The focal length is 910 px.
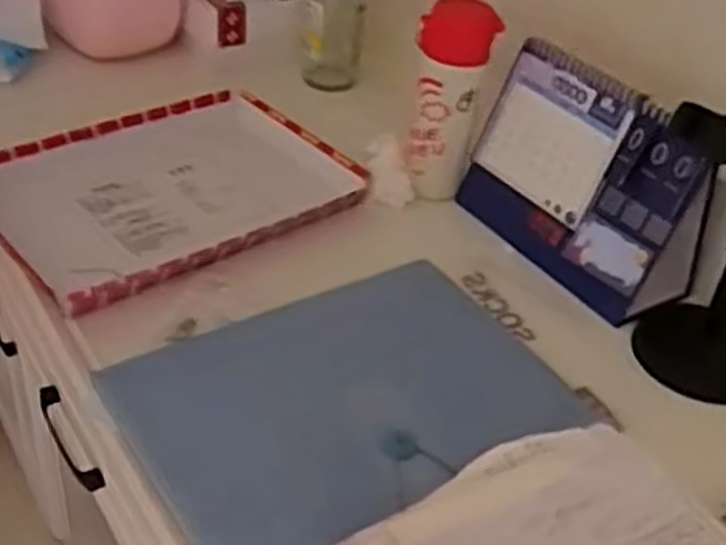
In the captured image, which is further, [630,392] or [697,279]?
[697,279]

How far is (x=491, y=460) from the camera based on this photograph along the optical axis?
58.5cm

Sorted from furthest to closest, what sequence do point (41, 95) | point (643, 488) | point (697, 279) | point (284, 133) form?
point (41, 95) > point (284, 133) > point (697, 279) > point (643, 488)

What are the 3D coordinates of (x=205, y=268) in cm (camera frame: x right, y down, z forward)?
(-14.1, -0.3, 80.6)

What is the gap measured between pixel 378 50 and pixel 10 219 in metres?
0.458

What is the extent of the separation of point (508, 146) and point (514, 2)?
274 mm

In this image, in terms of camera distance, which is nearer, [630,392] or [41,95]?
[630,392]

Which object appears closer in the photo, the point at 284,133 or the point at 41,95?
the point at 284,133

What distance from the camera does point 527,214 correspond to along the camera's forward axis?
85.6 cm

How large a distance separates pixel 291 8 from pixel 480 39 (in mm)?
326

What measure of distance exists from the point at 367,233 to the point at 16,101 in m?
0.490

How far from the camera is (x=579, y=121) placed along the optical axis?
813 mm

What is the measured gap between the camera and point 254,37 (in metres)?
1.087

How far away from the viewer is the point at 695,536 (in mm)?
553

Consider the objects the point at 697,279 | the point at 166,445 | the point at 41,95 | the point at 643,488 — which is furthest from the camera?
the point at 41,95

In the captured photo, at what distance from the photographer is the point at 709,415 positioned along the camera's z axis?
724 mm

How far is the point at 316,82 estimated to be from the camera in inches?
43.24

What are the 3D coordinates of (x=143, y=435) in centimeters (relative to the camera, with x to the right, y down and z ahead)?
(-16.2, 12.0, 66.1)

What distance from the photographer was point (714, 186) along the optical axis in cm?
76.9

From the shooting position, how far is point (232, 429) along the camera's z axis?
26.05 inches

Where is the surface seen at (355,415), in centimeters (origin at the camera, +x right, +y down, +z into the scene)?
(-0.6, 10.3, 65.3)

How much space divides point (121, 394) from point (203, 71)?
0.533m

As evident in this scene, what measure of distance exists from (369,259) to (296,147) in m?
0.183
